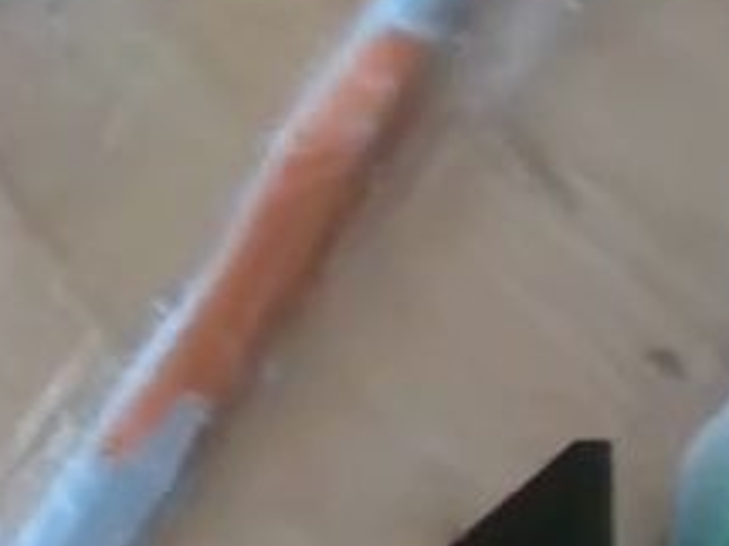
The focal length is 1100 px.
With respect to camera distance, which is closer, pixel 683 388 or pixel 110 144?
pixel 683 388

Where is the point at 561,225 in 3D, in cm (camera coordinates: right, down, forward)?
(2.2, -0.5, 12.0)

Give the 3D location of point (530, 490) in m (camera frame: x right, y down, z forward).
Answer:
(0.014, 0.018, 0.089)

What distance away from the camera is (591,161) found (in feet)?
0.399

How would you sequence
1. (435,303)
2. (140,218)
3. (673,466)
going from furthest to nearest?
(140,218) → (435,303) → (673,466)

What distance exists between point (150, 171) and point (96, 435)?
0.036 m

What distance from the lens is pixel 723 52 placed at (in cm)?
11.7

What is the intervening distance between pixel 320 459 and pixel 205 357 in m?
0.020

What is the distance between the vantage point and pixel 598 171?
0.120m

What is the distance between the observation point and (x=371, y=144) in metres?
0.139

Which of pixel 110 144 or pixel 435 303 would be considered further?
pixel 110 144

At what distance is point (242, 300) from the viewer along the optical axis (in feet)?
0.472

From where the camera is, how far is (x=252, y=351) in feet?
0.469

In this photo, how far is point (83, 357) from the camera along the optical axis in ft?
0.519

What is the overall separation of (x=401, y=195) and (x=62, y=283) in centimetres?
5.3

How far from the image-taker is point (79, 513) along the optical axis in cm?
14.9

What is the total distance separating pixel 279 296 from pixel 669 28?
0.058 metres

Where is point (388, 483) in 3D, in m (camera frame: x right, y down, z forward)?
(0.003, 0.025, 0.131)

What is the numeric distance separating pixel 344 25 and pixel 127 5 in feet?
0.118

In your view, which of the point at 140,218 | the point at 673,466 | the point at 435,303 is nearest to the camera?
the point at 673,466

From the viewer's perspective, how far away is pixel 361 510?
133mm

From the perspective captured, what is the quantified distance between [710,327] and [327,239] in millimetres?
52

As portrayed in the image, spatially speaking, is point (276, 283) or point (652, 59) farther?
point (276, 283)
